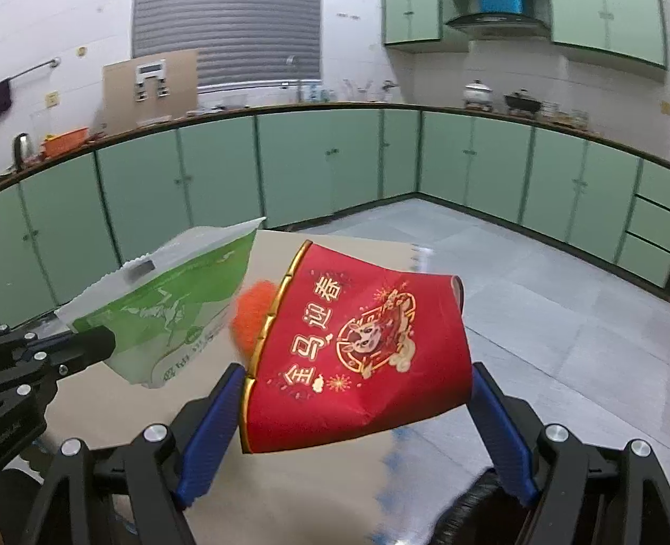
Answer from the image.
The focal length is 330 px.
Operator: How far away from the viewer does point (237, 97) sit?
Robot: 152.0 cm
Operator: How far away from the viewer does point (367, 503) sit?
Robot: 20.8 cm
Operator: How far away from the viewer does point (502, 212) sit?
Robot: 200.0 cm
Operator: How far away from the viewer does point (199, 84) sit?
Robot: 172.6 cm
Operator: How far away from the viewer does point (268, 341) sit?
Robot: 11.5 cm
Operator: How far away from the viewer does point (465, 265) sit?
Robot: 157.4 cm
